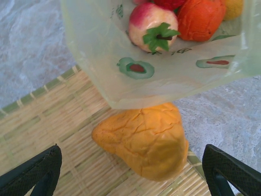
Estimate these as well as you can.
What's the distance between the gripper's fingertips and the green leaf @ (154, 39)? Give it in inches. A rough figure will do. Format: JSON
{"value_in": 5}
